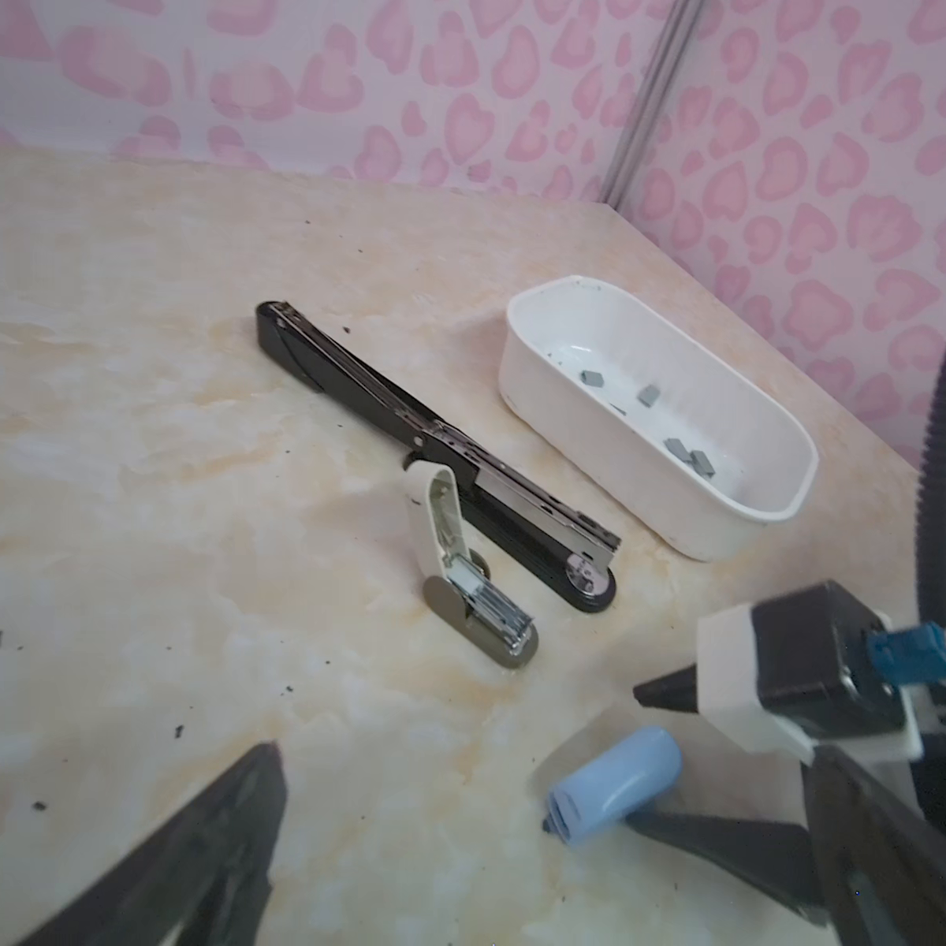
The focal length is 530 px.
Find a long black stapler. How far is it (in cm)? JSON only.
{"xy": [552, 537], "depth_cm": 31.9}
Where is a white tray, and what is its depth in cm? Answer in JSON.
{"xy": [578, 326], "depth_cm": 48.4}
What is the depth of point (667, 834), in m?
0.21
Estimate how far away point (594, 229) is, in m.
0.75
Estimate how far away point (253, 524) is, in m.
0.28
